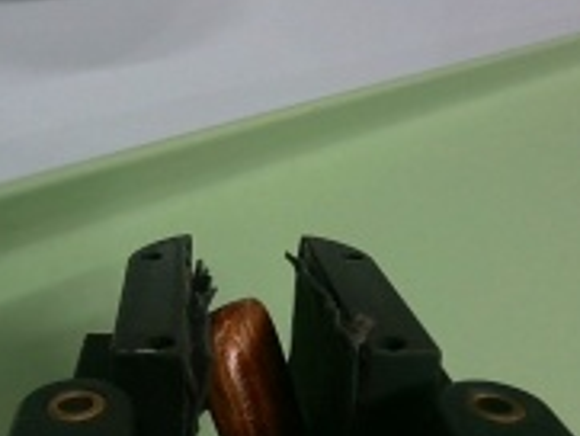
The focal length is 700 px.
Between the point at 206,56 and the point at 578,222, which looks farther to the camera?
the point at 578,222

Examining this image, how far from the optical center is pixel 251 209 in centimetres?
16.3

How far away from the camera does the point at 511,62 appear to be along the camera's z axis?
25.5cm

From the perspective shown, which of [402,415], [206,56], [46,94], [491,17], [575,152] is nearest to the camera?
[402,415]

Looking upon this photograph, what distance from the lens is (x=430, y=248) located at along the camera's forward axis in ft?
0.627

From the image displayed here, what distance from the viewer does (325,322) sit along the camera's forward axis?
0.086m

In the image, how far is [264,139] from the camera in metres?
0.169

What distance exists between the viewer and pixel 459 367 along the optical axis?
0.172 metres

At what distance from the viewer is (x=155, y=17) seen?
19.1cm

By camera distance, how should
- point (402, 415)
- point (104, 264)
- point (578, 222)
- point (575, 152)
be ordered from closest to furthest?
1. point (402, 415)
2. point (104, 264)
3. point (578, 222)
4. point (575, 152)

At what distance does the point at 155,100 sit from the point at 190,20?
37 millimetres

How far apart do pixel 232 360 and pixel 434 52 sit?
19.6 centimetres

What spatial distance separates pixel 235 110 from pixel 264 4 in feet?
0.167

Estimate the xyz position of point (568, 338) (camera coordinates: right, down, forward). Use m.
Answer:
(0.075, 0.033, 0.201)

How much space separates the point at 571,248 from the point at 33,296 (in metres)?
0.169

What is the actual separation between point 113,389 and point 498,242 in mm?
159

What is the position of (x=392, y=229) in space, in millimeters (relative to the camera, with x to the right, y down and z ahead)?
(26, 3, 187)

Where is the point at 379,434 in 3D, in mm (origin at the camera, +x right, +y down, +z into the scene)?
(10, 24, 77)

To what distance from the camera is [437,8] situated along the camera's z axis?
0.280m

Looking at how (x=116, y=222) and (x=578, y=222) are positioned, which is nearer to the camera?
(x=116, y=222)

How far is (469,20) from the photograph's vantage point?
0.287 m

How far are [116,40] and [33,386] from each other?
100mm

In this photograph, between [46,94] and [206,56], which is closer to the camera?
[46,94]
